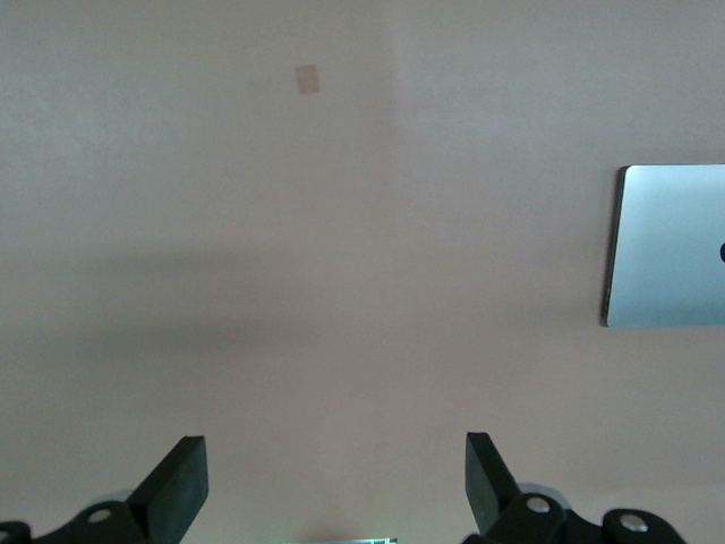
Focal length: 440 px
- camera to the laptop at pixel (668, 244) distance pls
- 55.9 centimetres
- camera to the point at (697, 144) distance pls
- 53.6 centimetres
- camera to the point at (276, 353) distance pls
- 57.1 centimetres
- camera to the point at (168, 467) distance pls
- 12.6 centimetres
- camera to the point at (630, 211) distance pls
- 54.6 centimetres
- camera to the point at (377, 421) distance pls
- 60.2 centimetres
